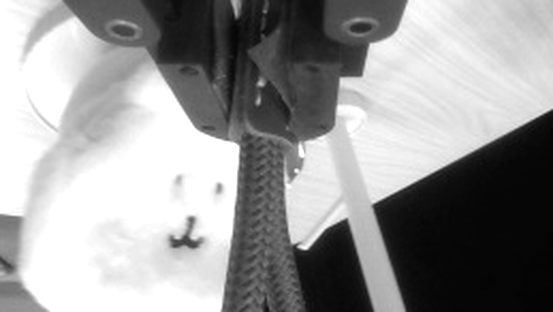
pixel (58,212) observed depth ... 7 inches
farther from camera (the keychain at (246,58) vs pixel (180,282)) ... pixel (180,282)
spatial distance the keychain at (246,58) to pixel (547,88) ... 17 inches
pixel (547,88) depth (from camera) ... 17 inches
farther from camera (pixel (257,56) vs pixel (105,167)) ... pixel (105,167)
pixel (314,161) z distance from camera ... 18 inches
